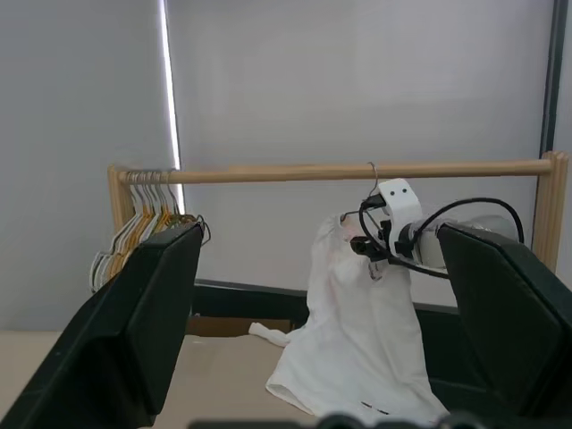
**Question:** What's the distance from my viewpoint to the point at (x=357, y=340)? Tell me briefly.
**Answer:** 54.0 cm, roughly.

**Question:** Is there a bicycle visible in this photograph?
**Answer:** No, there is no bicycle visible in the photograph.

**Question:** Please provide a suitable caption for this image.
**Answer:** A robot arm handles a white garment near a wooden clothes rail, as seen from between dark gripper fingers.

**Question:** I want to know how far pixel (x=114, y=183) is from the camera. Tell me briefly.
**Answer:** Roughly 65.3 cm.

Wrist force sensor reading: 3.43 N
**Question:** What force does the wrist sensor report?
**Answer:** 3.43 N

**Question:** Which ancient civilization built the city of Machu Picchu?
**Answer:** The Inca civilization

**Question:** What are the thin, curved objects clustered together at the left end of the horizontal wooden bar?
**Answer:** They are clothes hangers.

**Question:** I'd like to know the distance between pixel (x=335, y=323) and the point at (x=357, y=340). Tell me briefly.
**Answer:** Somewhere around 4.7 cm.

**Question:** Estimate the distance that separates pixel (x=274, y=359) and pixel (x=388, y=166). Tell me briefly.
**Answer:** 38.4 cm

